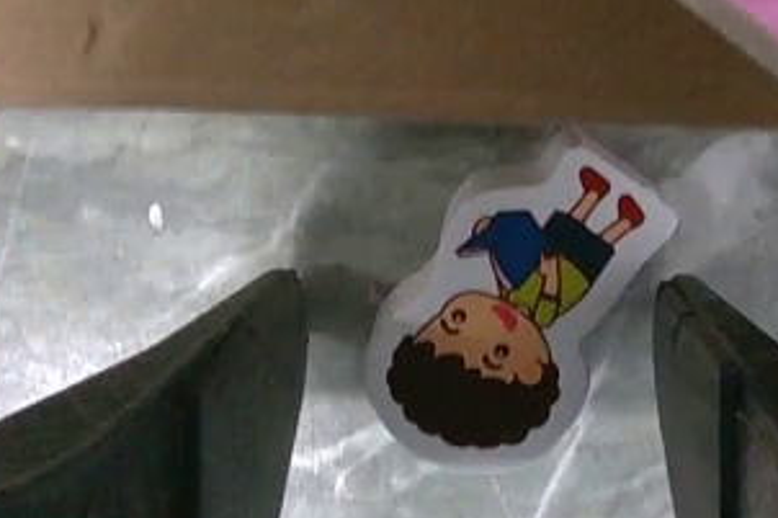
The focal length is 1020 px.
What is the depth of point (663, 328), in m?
0.138
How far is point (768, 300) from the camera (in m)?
0.155
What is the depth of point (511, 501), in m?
0.162
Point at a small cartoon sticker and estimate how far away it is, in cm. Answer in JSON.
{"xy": [480, 382], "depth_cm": 14.1}
